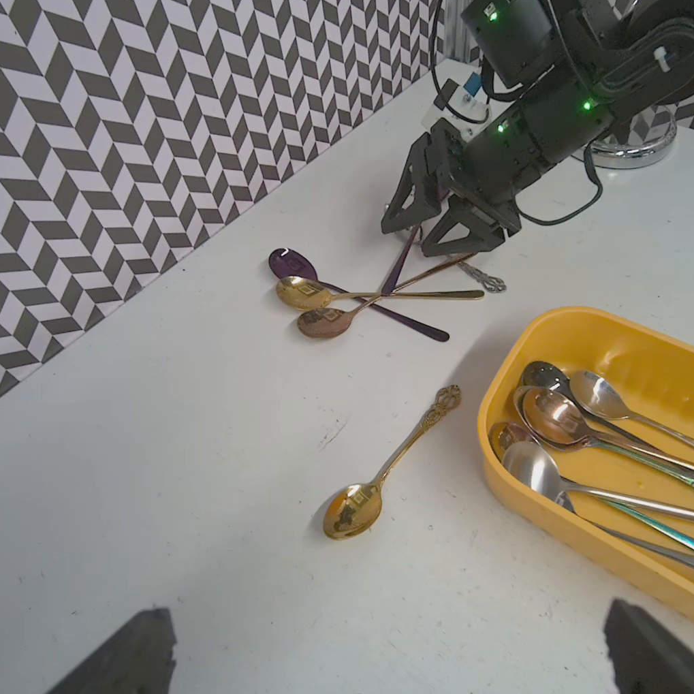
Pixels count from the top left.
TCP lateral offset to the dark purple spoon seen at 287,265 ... Left by 0.072 m
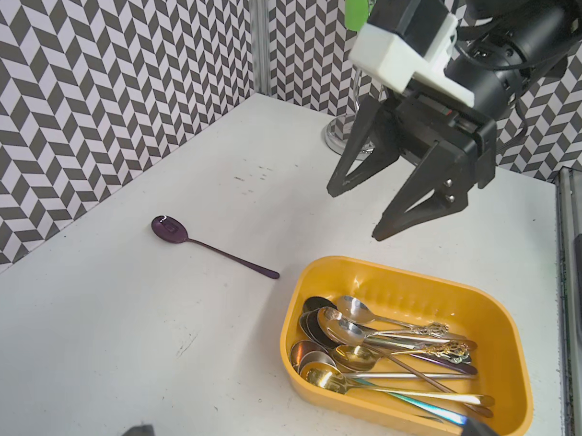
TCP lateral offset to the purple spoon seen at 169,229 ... Left by 0.176 m
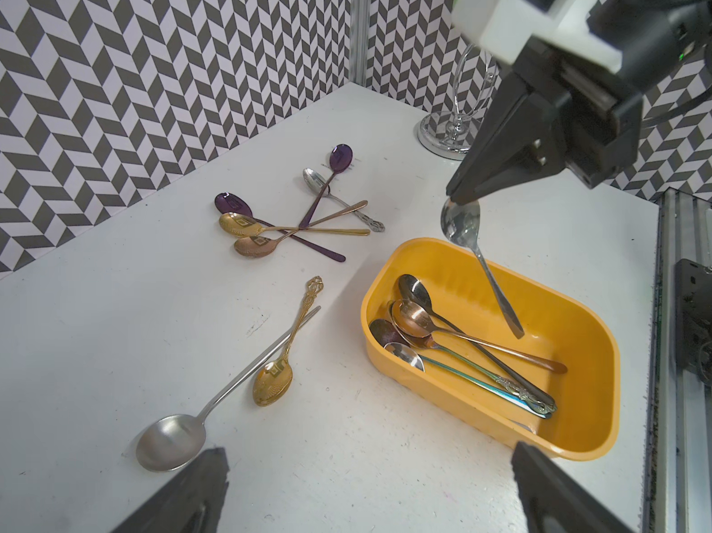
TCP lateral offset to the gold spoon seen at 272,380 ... Left by 0.078 m
